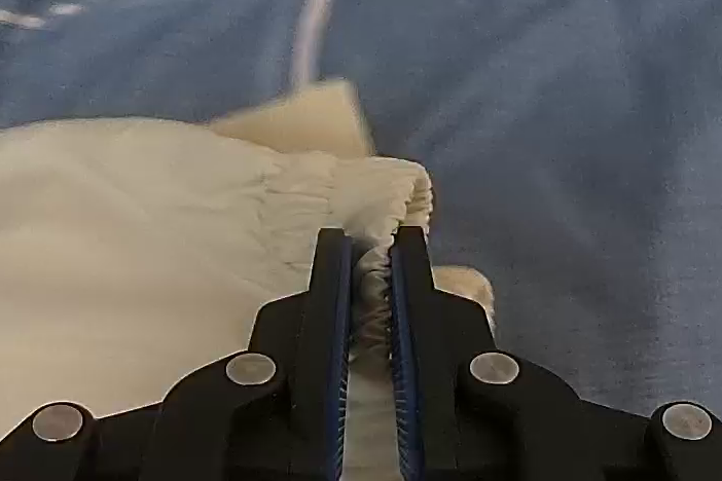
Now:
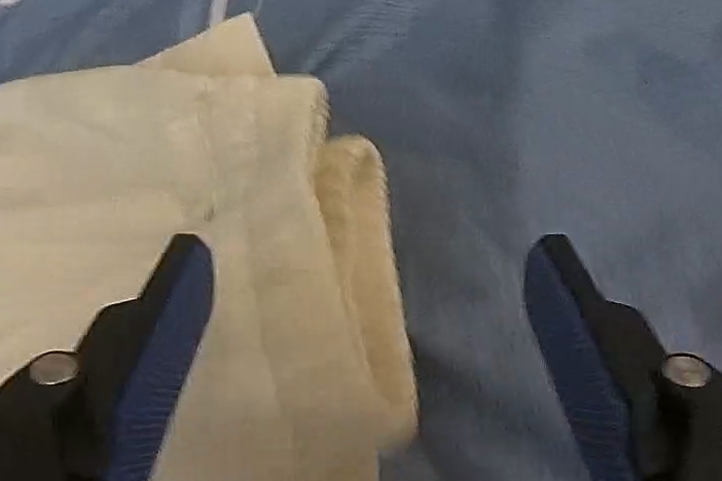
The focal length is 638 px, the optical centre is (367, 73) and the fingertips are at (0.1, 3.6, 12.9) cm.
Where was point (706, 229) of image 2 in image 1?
out of view
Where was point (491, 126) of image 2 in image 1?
[628, 254]
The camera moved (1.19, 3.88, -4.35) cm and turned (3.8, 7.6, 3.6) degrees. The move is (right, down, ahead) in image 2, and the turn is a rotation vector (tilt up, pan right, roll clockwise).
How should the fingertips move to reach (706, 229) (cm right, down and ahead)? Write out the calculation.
Same point in image 1: out of view, so can't triangulate
Depth ≈ 16.1 cm
Right of the camera ≈ 9.7 cm
Down from the camera ≈ 4.5 cm
From the fingertips = (right, down, depth) - fingertips = (9.7, 4.5, 16.1) - (0.1, 3.6, 12.9) = (9.6, 0.9, 3.2) cm
Is that point where the fingertips would close? no
